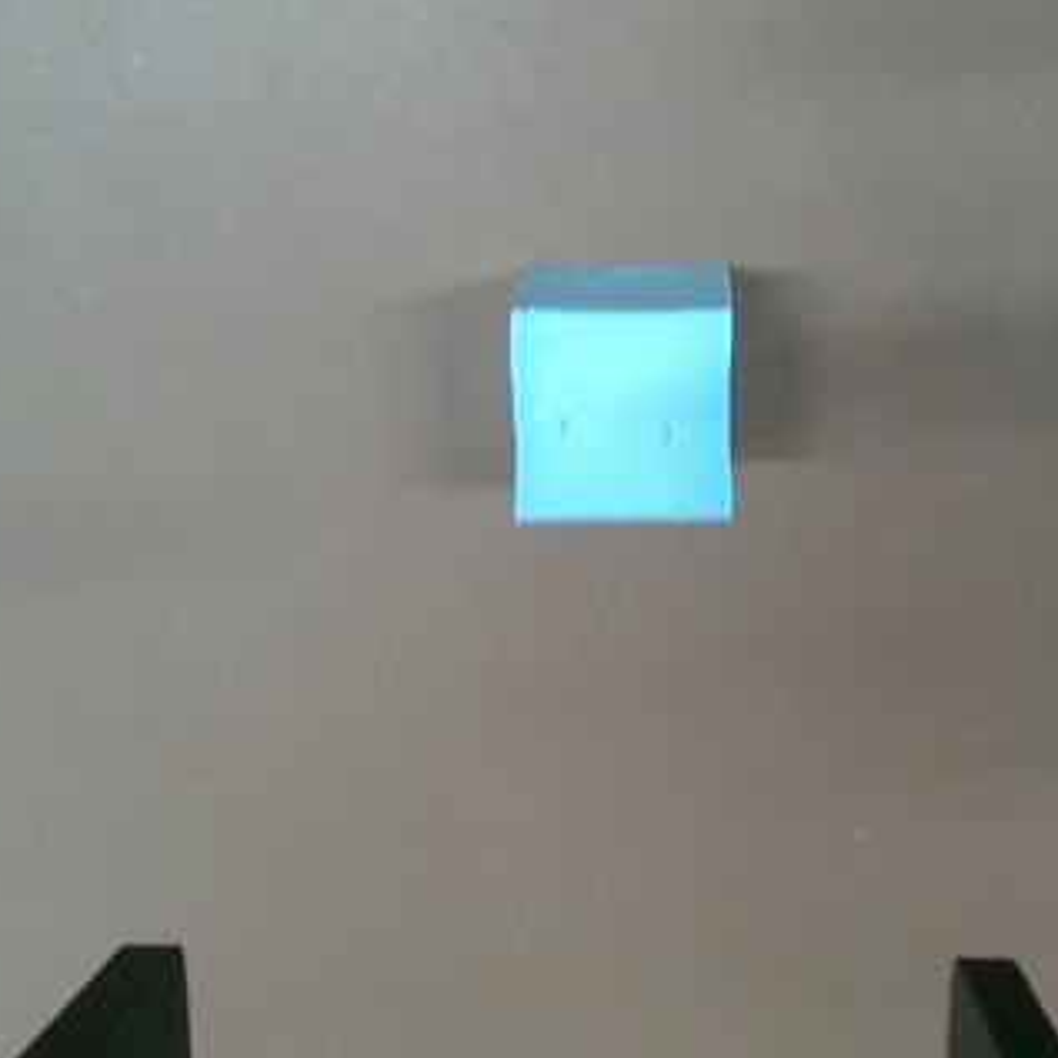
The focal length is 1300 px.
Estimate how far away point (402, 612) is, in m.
0.43
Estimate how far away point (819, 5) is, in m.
0.36
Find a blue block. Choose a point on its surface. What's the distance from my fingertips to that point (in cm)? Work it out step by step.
Where the fingertips would meet: pixel (570, 1030), depth ~ 16.4 cm
Blue block: pixel (615, 345), depth ~ 33.9 cm
Forward = object depth - fingertip depth = 33.9 - 16.4 = 17.5 cm
Right of the fingertips ~ 0.1 cm
Down from the fingertips ~ -11.4 cm
Total distance = sqrt(forward**2 + right**2 + down**2) = sqrt(17.5**2 + 0.1**2 + (-11.4)**2) = 20.9 cm
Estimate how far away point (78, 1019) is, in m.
0.13
